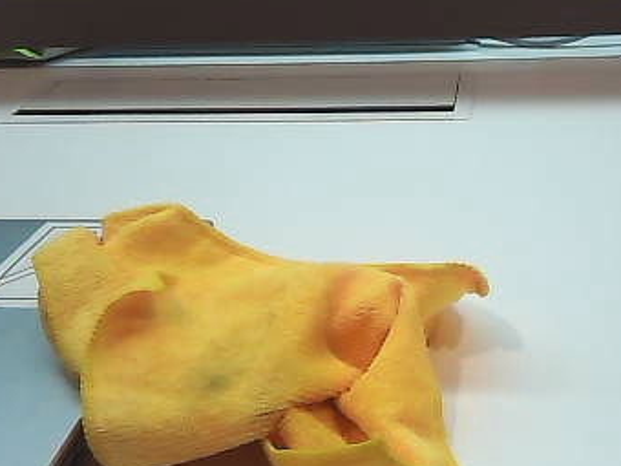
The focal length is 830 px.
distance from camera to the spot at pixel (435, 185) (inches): 21.0
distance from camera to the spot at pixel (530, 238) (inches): 18.0
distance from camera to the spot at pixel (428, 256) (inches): 17.8
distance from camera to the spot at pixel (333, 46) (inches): 32.0
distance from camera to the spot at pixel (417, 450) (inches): 11.4
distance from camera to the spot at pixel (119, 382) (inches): 12.4
